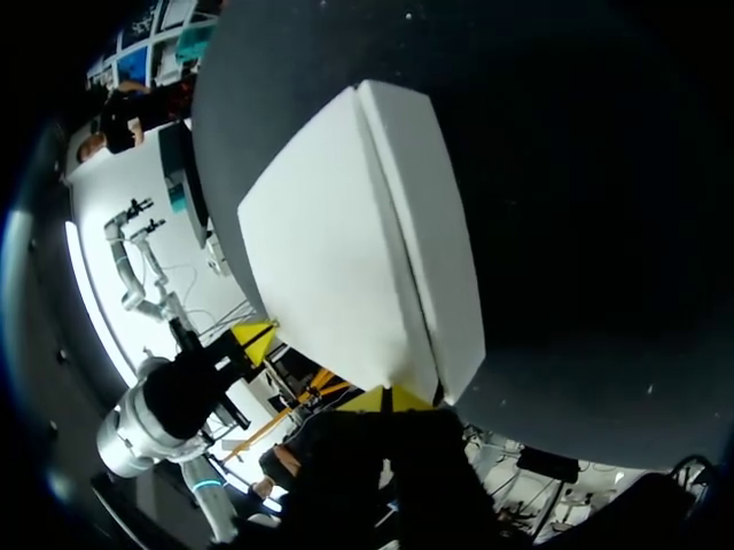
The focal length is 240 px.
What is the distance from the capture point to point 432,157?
0.081 meters

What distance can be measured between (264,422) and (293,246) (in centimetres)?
373.5

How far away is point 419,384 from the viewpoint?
0.098 metres

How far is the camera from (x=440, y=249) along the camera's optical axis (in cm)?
8.8

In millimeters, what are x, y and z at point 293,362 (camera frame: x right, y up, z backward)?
(-1047, -799, -2576)

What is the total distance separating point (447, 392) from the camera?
10.7cm

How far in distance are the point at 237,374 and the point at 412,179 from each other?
23.0 centimetres

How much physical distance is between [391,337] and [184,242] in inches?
128.97

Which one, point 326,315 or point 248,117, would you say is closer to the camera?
point 326,315

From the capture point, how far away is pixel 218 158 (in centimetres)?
31.9

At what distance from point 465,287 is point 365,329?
1.91 inches

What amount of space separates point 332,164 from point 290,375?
2888 millimetres

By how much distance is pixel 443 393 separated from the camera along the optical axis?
10.8 centimetres

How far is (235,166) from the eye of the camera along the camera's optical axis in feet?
0.882

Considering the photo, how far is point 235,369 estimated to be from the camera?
19.7 cm

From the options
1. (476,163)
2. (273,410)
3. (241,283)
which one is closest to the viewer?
(476,163)

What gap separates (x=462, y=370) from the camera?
0.110m

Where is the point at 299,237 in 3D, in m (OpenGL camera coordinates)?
(-0.043, 0.029, -0.116)

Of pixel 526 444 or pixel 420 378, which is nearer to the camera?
pixel 420 378

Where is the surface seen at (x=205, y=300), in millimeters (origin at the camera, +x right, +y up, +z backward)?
(-2290, -89, -2491)

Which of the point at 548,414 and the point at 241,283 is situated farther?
the point at 241,283

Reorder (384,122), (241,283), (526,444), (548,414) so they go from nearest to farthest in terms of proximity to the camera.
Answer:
(384,122)
(548,414)
(526,444)
(241,283)

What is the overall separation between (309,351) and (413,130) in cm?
16.5
